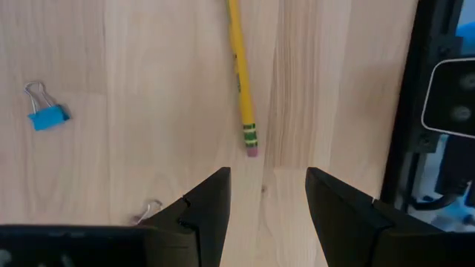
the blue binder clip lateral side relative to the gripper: left
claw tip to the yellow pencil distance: 5 centimeters
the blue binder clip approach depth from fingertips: 2 centimeters
